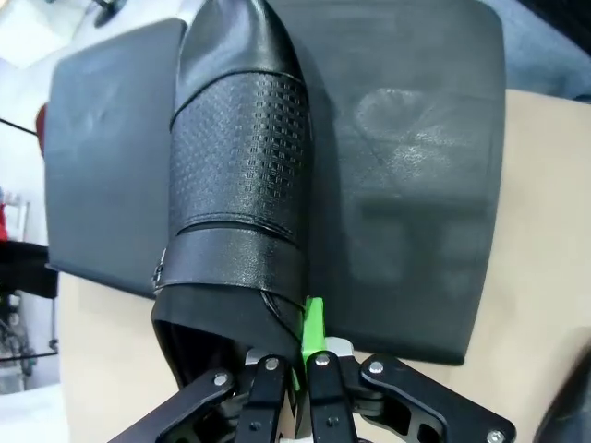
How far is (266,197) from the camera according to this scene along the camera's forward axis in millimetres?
126

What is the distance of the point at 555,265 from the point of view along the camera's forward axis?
0.777 ft

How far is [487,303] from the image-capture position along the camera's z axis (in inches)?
9.98

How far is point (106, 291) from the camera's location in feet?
1.22

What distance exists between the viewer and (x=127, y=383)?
0.35 metres

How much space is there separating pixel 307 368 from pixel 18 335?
2722mm

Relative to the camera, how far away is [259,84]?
0.14 meters

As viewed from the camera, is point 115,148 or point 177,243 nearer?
point 177,243

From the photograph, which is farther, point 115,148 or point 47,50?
point 47,50

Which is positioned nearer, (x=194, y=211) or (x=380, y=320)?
(x=194, y=211)

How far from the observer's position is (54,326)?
1.54 m

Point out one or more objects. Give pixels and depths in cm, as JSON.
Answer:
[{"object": "glossy black shoe", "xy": [235, 185], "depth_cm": 12.5}, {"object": "stand", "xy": [416, 185], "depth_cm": 20.0}]

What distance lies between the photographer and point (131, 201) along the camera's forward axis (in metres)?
0.27

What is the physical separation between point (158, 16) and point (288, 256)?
2.34 m

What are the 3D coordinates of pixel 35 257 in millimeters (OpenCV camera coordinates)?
(-1108, 125, 1102)

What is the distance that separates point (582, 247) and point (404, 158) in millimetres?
208

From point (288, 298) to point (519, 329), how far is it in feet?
0.80

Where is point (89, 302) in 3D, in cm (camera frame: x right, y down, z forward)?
(-27.9, 10.0, 38.0)
